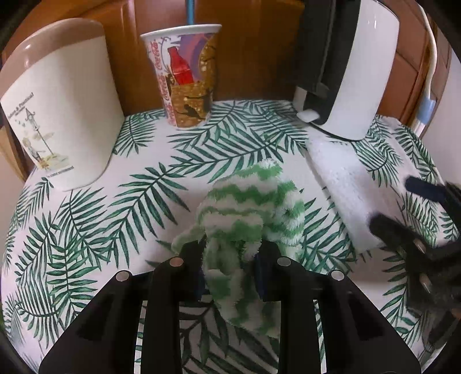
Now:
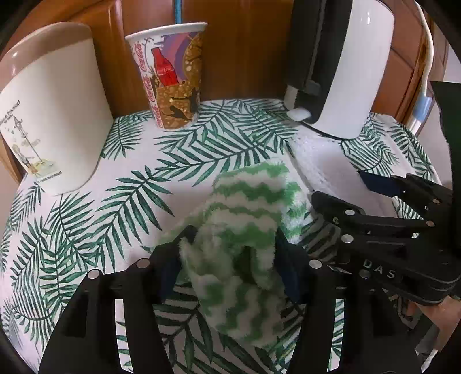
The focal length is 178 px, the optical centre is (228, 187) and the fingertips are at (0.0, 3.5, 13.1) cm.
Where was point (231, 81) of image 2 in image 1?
[243, 82]
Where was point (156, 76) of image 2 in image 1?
[172, 75]
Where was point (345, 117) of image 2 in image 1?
[352, 119]
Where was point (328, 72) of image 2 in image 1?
[336, 75]
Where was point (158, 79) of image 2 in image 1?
[173, 78]
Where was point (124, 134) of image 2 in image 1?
[136, 132]
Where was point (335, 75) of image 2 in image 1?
[343, 78]
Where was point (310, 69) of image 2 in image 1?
[320, 72]
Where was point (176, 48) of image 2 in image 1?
[192, 48]
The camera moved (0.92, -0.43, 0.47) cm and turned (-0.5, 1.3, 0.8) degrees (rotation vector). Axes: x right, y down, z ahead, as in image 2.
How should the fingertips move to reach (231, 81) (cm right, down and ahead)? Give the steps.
Match in image 1: (243, 82)
Lens distortion: too large to triangulate
Estimated depth ≈ 24.1 cm
Right of the camera ≈ 0.4 cm
Down from the camera ≈ -16.6 cm
From the fingertips = (right, down, depth) - fingertips = (0.4, -16.6, 24.1) - (0.0, 3.5, 13.1) = (0.4, -20.1, 11.0) cm
Between the fingers? no
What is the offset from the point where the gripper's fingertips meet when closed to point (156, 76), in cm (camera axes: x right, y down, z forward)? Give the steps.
Match in image 1: (172, 75)
Lens distortion: too large to triangulate
Estimated depth ≈ 14.0 cm
Right of the camera ≈ -7.1 cm
Down from the camera ≈ -11.0 cm
From the fingertips = (right, down, depth) - fingertips = (-7.1, -11.0, 14.0) - (0.0, 3.5, 13.1) = (-7.1, -14.5, 0.9) cm
Between the fingers? no
